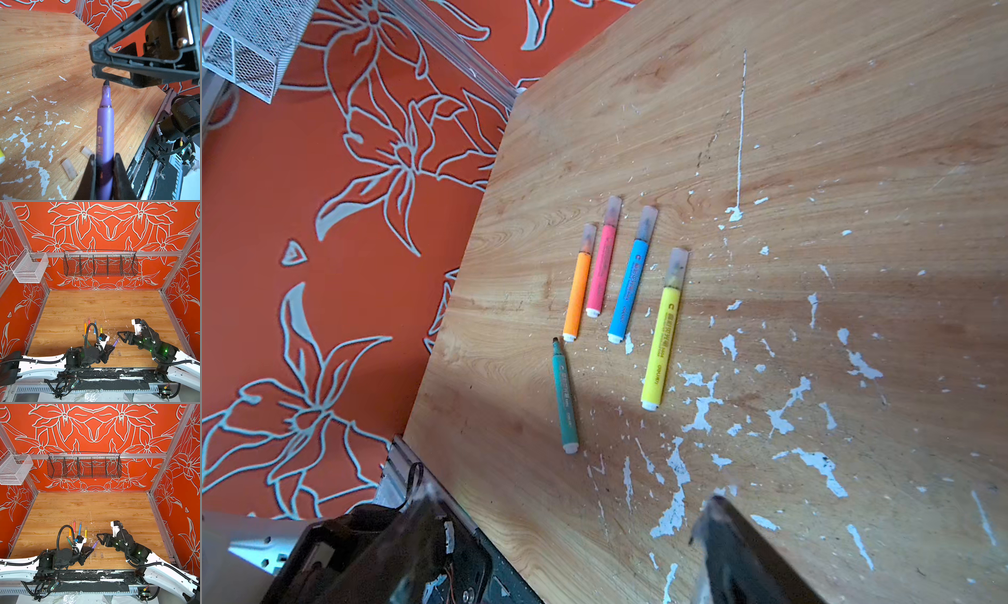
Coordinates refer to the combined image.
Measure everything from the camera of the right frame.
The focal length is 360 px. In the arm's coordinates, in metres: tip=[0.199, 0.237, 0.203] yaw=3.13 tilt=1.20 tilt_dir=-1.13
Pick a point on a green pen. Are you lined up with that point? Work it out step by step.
Green pen: pixel (564, 396)
Spot straight below the gripper: (810, 523)
Gap right in the picture: about -0.190 m
Gap up in the picture: about 0.110 m
Picture right, in the arm's axes = (cos(yaw), sin(yaw)) = (cos(3.13), sin(3.13)) = (-1.000, 0.012)
Picture up, in the arm's axes = (-sin(yaw), cos(yaw)) = (-0.012, -1.000)
Move = gap right * picture right + gap up * picture up = -0.190 * (-1.000, 0.012) + 0.110 * (-0.012, -1.000) = (0.189, -0.112) m
Target = tip + move = (0.199, 0.237) + (0.189, -0.112) = (0.388, 0.125) m
Length of the move = sqrt(0.189^2 + (-0.112)^2) = 0.220 m
Lined up (within 0.02 m)? 0.220 >= 0.02, so no
